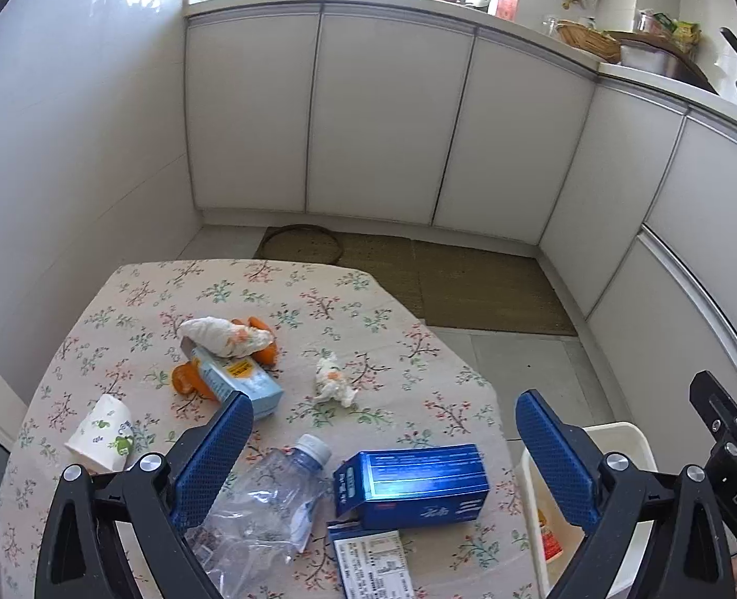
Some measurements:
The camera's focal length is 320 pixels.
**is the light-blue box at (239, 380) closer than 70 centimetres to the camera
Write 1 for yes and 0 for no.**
1

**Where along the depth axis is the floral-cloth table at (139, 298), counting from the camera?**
about 39.9 centimetres

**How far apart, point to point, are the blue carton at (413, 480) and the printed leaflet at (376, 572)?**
about 8.8 centimetres

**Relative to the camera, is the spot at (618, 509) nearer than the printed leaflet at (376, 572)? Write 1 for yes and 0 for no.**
1

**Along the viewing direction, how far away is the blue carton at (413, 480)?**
about 23.2 centimetres

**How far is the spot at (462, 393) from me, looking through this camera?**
about 35.6 centimetres

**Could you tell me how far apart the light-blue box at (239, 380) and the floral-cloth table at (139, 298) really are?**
about 25.3 centimetres

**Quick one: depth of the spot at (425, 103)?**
about 75.4 centimetres

